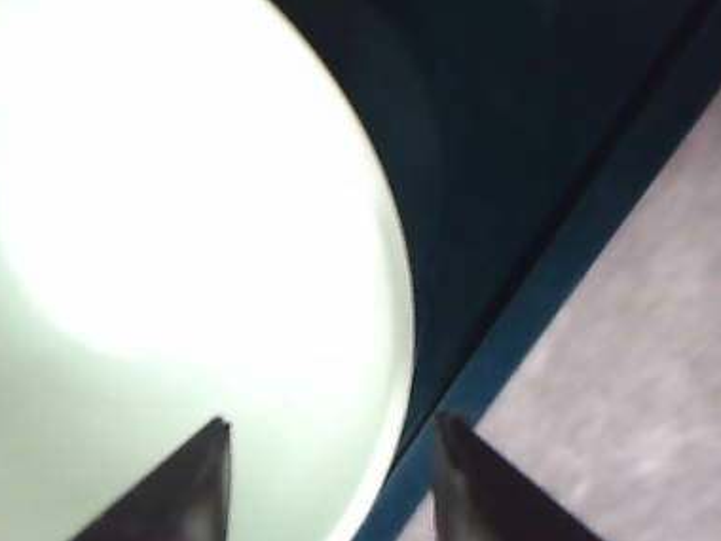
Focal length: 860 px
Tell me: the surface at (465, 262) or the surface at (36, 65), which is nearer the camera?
The surface at (36, 65), I think.
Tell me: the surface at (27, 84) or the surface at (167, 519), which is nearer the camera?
The surface at (167, 519), I think.
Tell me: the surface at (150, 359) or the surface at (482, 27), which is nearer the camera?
The surface at (482, 27), I think.
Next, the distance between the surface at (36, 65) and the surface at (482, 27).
It comes to 8.5 cm.
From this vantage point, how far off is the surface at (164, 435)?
It's 19.4 cm away.
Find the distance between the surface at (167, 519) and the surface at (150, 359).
They're about 10.2 cm apart.
